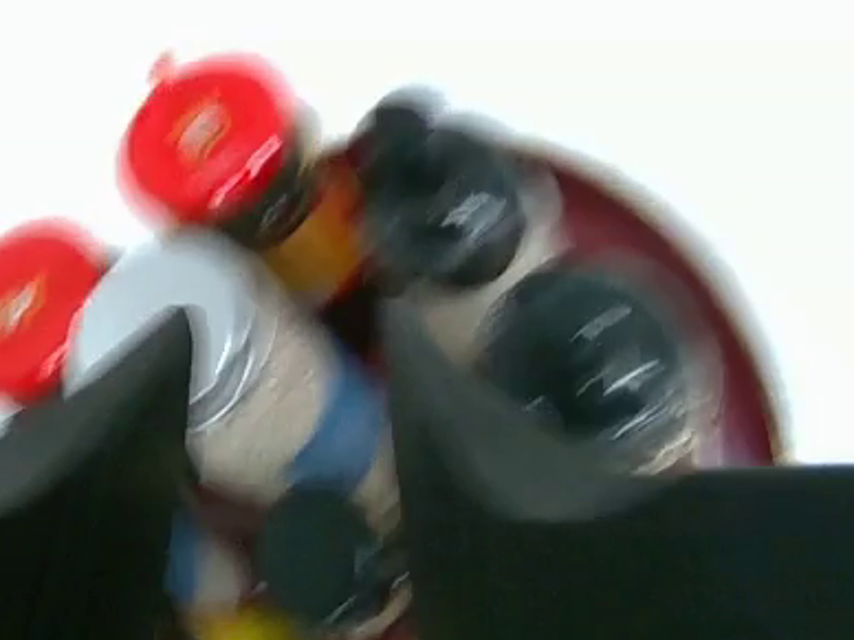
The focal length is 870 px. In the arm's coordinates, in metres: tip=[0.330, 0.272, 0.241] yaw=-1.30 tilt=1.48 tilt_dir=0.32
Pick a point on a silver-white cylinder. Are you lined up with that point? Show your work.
Silver-white cylinder: at (280, 379)
Spot straight below the gripper: (552, 568)
Gap right in the image ≈ -0.050 m
Gap up in the image ≈ 0.035 m
Image right, in the arm's axes = (cos(yaw), sin(yaw)) = (cos(-1.30), sin(-1.30)) = (0.267, -0.964)
Image up, in the arm's axes = (-sin(yaw), cos(yaw)) = (0.964, 0.267)
Move = gap right × image right + gap up × image up = -0.050 × (0.267, -0.964) + 0.035 × (0.964, 0.267) = (0.020, 0.058) m
New position = tip + move = (0.330, 0.272) + (0.020, 0.058) = (0.350, 0.330) m
Length of the move = √(0.020² + 0.058²) = 0.061 m
Lined up (within 0.02 m)? 0.061 ≥ 0.02, so no
